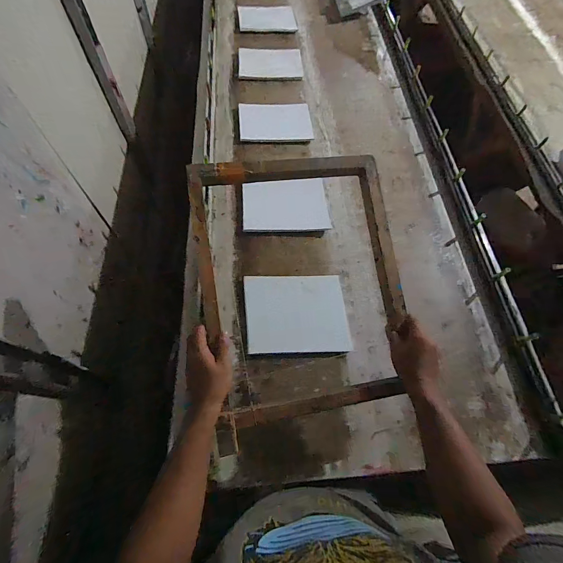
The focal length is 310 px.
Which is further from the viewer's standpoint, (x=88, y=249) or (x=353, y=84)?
(x=353, y=84)

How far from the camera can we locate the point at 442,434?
0.512 metres

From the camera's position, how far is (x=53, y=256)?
32.65 inches

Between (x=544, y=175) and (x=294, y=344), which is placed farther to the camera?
(x=544, y=175)

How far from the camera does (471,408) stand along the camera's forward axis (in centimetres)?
76.0

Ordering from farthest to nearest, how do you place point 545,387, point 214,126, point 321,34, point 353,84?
point 321,34 > point 353,84 > point 214,126 > point 545,387

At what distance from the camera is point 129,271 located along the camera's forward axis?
4.073 ft

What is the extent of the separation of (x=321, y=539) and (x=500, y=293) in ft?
2.695

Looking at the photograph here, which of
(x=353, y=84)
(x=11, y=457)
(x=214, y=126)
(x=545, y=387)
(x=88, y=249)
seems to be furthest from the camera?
(x=353, y=84)

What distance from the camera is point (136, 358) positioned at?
4.079ft

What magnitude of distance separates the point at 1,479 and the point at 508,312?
4.088 feet

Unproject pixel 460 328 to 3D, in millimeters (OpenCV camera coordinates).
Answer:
(489, 129, 853)

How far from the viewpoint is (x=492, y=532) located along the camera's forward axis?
1.376ft

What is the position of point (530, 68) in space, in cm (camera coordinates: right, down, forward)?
(114.9, -98.3, 143.7)

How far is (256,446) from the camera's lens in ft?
2.211

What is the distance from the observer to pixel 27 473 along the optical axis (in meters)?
0.694

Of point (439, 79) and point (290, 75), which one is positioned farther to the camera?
point (439, 79)

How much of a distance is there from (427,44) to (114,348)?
6.892 feet

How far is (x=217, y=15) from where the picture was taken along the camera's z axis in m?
1.362

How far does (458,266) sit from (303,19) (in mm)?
1343

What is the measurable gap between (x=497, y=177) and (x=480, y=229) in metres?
0.760

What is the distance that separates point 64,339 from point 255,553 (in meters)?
0.801

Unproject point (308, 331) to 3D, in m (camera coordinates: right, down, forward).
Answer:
(0.071, 0.132, 0.830)
